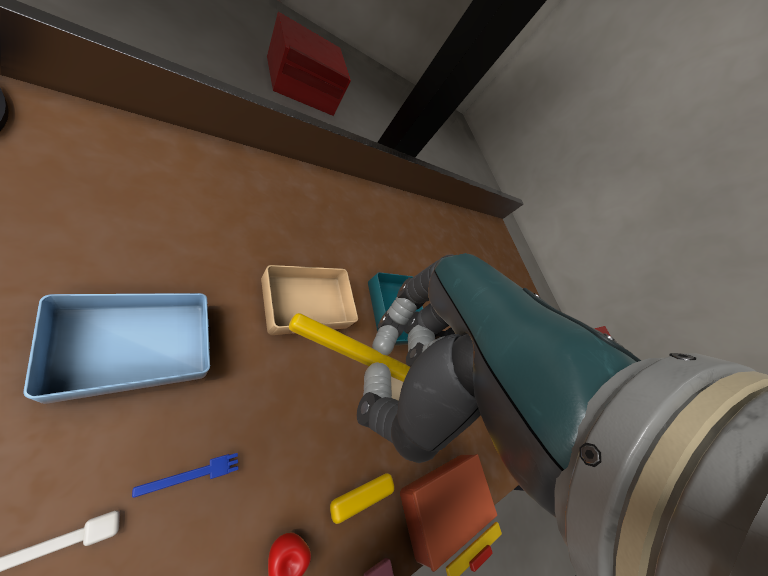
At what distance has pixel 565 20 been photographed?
3.612 meters

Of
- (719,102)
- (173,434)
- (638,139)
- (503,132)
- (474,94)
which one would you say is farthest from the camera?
(474,94)

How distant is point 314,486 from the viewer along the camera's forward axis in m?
0.477

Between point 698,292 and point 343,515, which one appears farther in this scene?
point 698,292

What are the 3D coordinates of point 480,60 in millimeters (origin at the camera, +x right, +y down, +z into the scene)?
(569, -1341, 1652)

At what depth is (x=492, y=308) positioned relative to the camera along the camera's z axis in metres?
0.094

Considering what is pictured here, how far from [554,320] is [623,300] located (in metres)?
4.037

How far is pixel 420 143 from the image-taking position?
2110mm

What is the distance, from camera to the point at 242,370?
49.1cm

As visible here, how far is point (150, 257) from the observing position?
486 mm

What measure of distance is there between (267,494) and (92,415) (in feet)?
0.866

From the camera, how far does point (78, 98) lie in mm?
532

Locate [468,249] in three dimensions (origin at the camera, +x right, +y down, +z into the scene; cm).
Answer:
(33.6, -15.3, 111.4)

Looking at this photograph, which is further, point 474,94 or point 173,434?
point 474,94

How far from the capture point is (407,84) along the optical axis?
4.013m

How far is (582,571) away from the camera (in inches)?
2.17

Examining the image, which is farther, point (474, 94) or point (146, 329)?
point (474, 94)

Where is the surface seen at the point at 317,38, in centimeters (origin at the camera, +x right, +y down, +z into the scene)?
(-56.0, -210.3, 236.1)

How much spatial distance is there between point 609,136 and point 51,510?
15.232ft

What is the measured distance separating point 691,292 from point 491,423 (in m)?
3.978

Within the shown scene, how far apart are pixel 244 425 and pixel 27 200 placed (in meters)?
0.478

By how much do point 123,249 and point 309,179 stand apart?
45.6 cm

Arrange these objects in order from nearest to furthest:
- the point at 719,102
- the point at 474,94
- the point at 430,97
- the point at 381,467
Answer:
1. the point at 381,467
2. the point at 430,97
3. the point at 719,102
4. the point at 474,94
